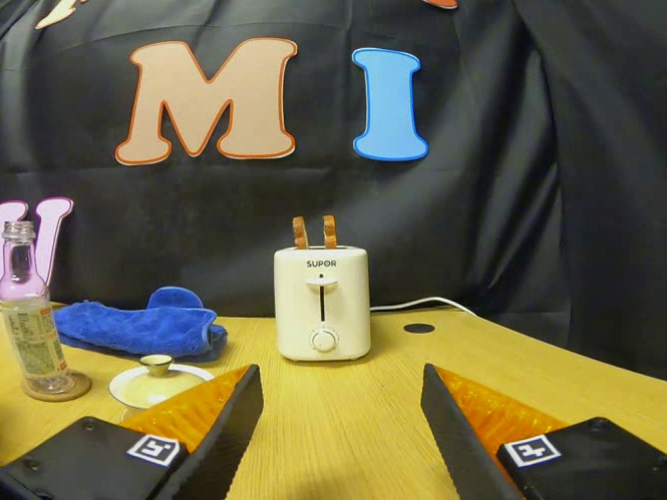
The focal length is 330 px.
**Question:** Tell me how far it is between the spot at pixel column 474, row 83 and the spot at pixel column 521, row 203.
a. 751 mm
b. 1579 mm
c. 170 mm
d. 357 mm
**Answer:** d. 357 mm

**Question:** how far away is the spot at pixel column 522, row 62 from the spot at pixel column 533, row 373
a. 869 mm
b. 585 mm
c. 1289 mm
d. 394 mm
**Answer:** a. 869 mm

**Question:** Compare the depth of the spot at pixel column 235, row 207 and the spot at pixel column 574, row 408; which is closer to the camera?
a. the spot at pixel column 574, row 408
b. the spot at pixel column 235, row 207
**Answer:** a. the spot at pixel column 574, row 408

